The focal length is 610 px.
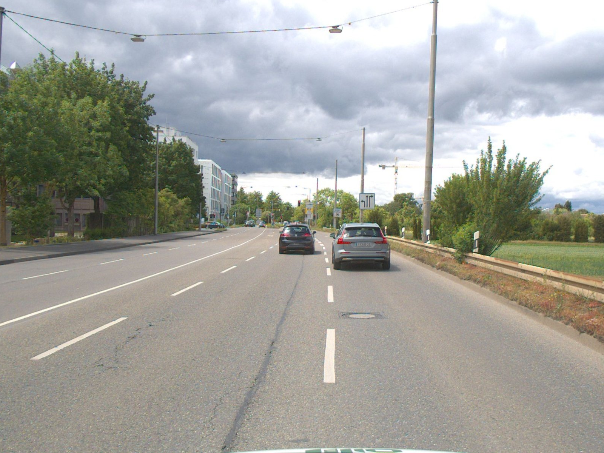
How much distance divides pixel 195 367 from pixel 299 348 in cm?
149

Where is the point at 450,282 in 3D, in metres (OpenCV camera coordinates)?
(3.79, 1.36, 15.41)

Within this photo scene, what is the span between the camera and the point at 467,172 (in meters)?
17.4

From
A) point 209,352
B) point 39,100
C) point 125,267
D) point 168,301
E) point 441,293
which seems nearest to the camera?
point 209,352

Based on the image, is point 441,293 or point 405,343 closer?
point 405,343

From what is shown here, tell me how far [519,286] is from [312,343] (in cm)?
545

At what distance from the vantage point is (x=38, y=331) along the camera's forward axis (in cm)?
843

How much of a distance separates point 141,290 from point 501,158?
10201 mm

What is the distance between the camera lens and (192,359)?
673cm

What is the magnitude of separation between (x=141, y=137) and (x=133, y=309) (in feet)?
170

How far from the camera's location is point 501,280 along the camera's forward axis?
12.7 meters

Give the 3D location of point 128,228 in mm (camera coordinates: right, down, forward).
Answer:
(-15541, 128, 55291)

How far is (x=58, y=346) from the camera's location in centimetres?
749

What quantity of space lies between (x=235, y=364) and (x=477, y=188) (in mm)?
13363

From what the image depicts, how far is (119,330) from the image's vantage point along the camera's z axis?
8.63 meters

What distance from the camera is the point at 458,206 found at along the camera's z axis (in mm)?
20147

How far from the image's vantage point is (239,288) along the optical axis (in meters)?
14.0

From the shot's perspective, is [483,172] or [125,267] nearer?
[483,172]

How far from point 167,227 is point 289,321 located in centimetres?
6260

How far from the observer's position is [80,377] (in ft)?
19.8

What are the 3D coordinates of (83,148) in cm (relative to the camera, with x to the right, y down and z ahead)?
(-1418, -485, 4006)

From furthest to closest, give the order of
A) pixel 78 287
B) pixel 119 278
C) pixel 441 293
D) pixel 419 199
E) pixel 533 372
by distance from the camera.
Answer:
1. pixel 419 199
2. pixel 119 278
3. pixel 78 287
4. pixel 441 293
5. pixel 533 372

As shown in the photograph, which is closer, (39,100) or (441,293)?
(441,293)
